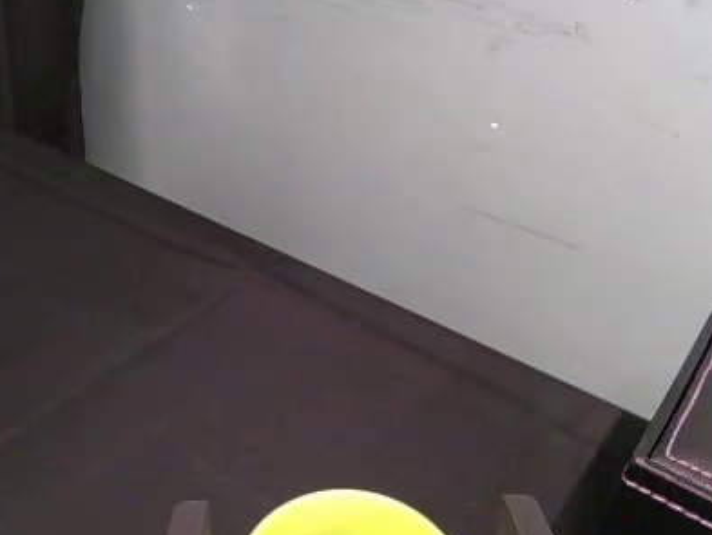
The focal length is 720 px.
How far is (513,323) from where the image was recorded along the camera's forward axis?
0.746 metres

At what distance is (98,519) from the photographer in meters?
0.312

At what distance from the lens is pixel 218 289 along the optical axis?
0.476 meters

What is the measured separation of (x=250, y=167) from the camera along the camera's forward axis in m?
0.879

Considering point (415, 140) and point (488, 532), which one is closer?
point (488, 532)

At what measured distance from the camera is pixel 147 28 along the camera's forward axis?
88.8 cm

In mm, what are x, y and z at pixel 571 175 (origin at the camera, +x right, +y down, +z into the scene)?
(191, -82, 652)

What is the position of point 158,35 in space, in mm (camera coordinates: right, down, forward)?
(-246, -289, 883)

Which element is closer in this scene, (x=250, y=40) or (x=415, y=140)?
(x=415, y=140)

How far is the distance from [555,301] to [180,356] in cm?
41.9

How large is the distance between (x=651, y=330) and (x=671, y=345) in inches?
0.82

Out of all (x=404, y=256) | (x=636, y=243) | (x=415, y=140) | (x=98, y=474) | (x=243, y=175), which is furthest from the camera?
(x=243, y=175)

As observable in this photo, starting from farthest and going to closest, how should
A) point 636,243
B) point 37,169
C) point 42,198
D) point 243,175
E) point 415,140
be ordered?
point 243,175, point 415,140, point 636,243, point 37,169, point 42,198

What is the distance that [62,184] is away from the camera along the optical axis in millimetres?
577

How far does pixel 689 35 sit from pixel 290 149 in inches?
16.78

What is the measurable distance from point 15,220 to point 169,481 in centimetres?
28.6

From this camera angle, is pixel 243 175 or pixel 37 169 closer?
pixel 37 169

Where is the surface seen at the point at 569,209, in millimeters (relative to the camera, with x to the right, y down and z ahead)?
(193, -52, 665)

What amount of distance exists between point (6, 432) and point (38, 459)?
0.090 ft

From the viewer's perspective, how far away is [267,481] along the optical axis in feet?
1.128

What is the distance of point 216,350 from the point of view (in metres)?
0.423

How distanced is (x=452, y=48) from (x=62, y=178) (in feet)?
1.206

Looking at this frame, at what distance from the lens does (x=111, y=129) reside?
3.301ft
